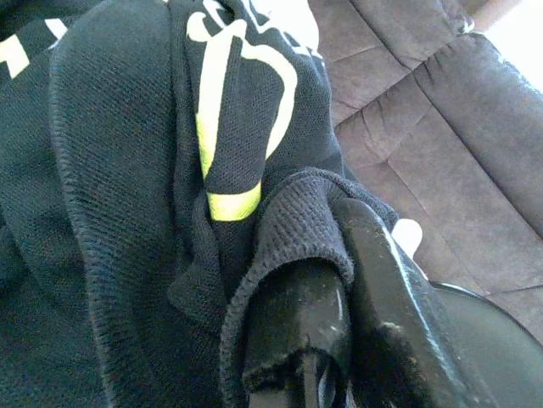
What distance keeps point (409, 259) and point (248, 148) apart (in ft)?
0.139

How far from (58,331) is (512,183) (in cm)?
96.8

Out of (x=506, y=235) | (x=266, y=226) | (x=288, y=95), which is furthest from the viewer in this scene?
(x=506, y=235)

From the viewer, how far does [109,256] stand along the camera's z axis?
0.066 meters

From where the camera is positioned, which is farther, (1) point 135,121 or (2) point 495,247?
(2) point 495,247

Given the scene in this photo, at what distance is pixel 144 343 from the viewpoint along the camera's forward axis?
6.7cm

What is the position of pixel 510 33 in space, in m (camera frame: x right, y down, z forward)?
(0.565, -0.391, 0.811)

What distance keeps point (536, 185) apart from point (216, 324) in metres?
0.964

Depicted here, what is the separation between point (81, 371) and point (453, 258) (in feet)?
3.000

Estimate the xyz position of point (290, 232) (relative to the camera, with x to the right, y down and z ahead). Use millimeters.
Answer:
(3, 6, 61)

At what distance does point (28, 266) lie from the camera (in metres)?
0.080

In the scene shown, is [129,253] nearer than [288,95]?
Yes

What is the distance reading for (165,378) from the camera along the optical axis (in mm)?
67

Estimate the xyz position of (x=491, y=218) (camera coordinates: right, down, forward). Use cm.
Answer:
(53.0, 4.7, 82.2)

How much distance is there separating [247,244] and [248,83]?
0.040m

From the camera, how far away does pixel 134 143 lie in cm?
7.6

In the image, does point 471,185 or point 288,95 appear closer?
point 288,95

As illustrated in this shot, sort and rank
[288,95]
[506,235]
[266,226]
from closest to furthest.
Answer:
[266,226] < [288,95] < [506,235]

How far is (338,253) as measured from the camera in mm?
57

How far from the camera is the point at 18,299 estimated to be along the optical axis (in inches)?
3.17

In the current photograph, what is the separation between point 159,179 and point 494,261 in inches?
37.46

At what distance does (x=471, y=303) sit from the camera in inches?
13.32

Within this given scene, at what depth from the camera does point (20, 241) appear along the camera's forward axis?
0.254 feet
